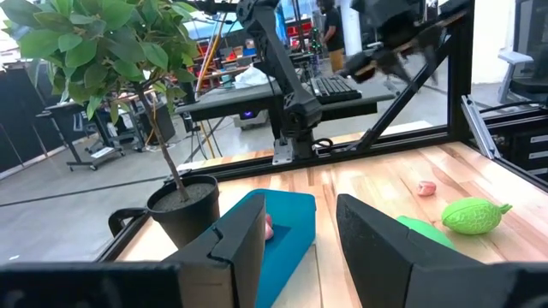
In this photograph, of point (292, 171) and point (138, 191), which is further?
point (138, 191)

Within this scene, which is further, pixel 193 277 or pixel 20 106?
pixel 20 106

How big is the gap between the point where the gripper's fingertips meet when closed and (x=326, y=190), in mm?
569

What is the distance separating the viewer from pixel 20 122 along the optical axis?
380.8 cm

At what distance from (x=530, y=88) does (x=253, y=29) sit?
103.13 inches

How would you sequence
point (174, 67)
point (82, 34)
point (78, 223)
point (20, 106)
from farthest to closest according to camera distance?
1. point (20, 106)
2. point (78, 223)
3. point (174, 67)
4. point (82, 34)

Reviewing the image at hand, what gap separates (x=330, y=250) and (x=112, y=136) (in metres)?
4.221

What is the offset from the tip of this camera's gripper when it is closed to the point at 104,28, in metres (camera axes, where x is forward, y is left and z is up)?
(0.210, 0.211, 0.168)

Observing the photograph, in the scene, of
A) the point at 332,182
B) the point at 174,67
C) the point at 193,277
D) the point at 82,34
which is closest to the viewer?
the point at 193,277

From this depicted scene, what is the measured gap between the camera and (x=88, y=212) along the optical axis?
2654mm

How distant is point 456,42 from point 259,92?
0.664 m

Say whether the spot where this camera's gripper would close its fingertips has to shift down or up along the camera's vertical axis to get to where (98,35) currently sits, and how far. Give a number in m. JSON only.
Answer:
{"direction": "up", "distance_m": 0.160}

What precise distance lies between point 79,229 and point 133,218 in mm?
2208

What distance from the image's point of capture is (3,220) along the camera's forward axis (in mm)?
2880

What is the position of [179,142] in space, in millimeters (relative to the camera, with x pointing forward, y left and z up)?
(3758, 1316, 195)

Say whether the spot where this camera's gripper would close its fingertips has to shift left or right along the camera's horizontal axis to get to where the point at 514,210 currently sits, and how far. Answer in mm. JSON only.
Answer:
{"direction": "right", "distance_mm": 400}

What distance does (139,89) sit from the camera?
1.382 ft

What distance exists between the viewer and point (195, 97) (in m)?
1.198

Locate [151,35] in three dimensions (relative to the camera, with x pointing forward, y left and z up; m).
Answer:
(0.402, 0.183, 0.177)

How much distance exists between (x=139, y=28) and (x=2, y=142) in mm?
4804

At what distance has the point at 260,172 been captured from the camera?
0.812 metres

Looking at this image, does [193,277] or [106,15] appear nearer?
[193,277]

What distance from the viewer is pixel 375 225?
0.249ft

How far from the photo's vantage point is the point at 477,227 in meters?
0.415

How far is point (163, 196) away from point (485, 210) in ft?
1.851

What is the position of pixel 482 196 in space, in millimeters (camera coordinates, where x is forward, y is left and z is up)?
(518, -389, -75)

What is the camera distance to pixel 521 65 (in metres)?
2.345
